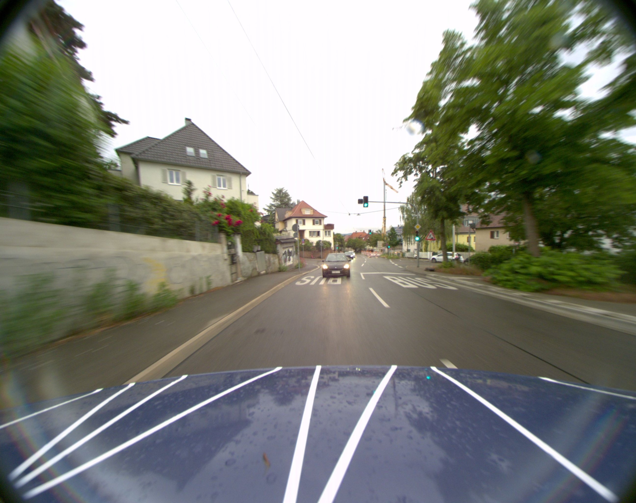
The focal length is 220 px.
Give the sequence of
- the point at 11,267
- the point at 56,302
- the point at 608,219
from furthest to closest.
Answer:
the point at 608,219
the point at 56,302
the point at 11,267

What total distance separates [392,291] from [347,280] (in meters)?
3.64

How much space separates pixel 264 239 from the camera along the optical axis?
15.2 meters

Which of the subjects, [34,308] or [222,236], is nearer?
[34,308]

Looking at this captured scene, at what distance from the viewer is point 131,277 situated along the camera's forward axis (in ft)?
17.5

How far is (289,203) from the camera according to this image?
66705 mm

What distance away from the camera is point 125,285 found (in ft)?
16.7

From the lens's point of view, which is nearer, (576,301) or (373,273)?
(576,301)

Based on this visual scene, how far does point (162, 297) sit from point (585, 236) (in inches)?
817

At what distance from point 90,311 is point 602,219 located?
21.0 meters

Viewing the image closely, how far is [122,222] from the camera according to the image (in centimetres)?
521

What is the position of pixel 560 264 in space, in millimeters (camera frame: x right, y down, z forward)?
(7898, 328, 7313)

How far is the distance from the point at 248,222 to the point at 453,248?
100 ft

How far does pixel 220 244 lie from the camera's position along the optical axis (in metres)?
9.65

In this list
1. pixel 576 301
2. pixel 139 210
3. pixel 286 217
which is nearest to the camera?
pixel 139 210

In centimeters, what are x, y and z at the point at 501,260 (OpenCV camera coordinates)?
(1257, 47, 1542)

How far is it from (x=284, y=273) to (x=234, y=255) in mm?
6035

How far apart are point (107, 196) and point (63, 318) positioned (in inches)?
103

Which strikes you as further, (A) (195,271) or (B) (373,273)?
(B) (373,273)

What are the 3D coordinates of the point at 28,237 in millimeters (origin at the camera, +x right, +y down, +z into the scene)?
(-4621, -254, 3550)

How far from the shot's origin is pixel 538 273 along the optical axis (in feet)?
23.6

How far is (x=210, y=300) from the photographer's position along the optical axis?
7.45 metres

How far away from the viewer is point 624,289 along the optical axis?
8500 mm
